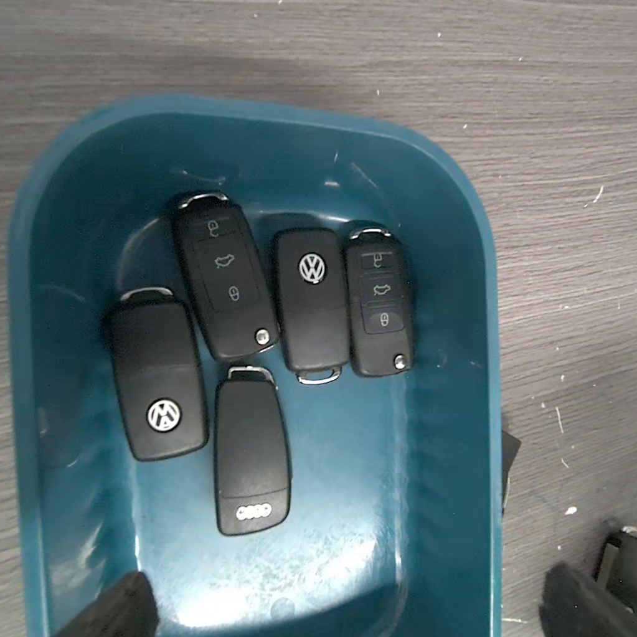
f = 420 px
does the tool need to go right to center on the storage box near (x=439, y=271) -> Yes
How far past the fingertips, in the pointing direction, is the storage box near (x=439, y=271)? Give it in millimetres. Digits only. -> 120
